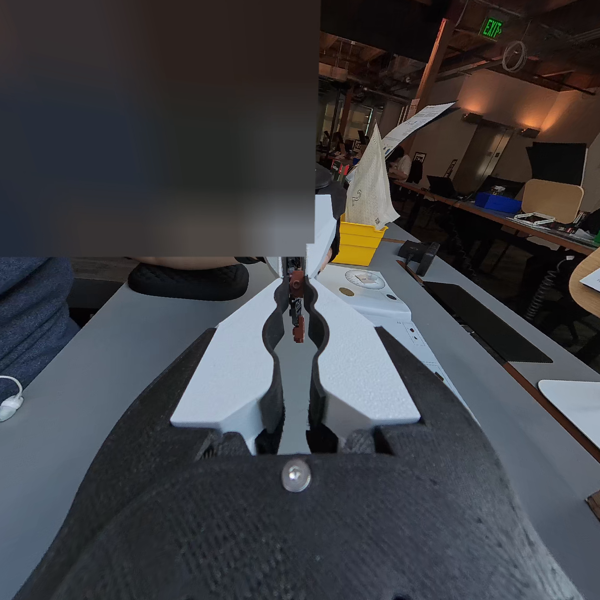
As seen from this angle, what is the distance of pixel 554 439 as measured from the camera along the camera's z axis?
0.285m

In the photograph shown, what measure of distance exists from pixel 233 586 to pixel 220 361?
51 millimetres

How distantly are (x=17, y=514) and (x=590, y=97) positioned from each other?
7.818m

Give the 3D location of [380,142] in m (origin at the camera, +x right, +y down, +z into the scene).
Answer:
(0.181, -0.354, 0.567)

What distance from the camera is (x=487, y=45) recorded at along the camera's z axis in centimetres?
451.7

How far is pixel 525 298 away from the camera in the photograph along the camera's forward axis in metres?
1.763

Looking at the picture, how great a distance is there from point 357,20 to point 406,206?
290.6cm

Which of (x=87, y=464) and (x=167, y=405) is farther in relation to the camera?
(x=87, y=464)

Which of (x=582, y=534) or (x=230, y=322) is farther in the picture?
(x=582, y=534)

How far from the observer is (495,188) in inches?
93.01

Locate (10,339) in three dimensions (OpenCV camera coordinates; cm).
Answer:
(-25.9, 3.6, 22.5)

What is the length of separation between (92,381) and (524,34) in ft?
22.231

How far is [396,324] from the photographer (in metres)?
0.427

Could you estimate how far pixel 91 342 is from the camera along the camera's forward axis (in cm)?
29.3

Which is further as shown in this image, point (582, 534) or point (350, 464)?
point (582, 534)

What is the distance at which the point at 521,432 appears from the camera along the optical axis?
28.5cm

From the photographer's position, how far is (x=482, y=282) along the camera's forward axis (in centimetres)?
276.5
